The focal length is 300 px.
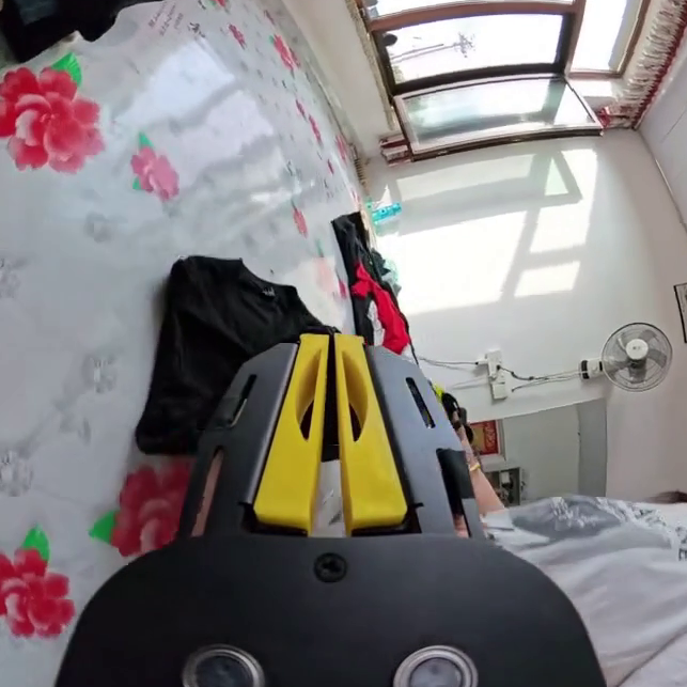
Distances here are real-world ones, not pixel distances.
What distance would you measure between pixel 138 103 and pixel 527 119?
320.9 cm

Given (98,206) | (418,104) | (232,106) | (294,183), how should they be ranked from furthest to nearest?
(418,104), (294,183), (232,106), (98,206)

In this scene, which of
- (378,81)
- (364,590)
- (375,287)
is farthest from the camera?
(378,81)

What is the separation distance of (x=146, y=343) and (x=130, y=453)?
129 millimetres

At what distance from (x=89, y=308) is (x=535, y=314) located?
8.424 feet

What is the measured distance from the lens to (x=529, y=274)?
210.0 cm

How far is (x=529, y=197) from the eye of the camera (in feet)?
6.846

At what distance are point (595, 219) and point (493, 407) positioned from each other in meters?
1.867

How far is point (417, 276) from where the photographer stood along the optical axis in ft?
7.784

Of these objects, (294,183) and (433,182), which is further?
(433,182)

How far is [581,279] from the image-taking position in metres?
1.960

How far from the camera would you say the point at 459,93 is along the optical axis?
6.357 ft

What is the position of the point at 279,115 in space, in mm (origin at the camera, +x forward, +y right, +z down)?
(862, -222, -801)

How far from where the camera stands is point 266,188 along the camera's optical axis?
27.17 inches

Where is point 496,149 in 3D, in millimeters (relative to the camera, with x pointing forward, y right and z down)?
(2149, 1385, -1726)

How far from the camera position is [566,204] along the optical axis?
198.3 cm

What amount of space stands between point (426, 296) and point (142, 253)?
2.244 m

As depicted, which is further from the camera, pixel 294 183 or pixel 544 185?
pixel 544 185

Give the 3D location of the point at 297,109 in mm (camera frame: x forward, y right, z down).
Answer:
(1085, -199, -1041)

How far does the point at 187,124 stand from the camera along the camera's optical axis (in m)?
0.412

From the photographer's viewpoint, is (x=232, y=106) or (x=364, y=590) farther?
(x=232, y=106)

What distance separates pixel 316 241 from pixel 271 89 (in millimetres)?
612

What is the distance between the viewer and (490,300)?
219.2 cm
